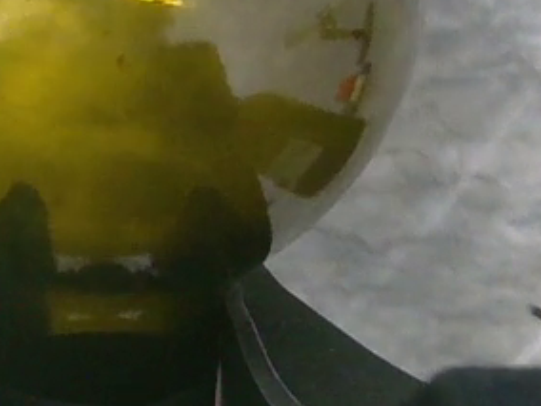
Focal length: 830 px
[request] How far back from the lens is pixel [444, 193] (cm)? Roughly is fine.
[reply] roughly 19 cm
[request] How far back from the lens is pixel [461, 305] (cm)? Roughly is fine.
[reply] roughly 20 cm
[request] How far back from the lens is pixel [364, 267] (cm)? Roughly is fine.
[reply] roughly 20 cm
[request] How far back from the lens is pixel [246, 275] (cm)? Roughly is fine.
[reply] roughly 11 cm
[request] How far back from the lens is pixel [439, 317] (cm)? Roughly is fine.
[reply] roughly 20 cm
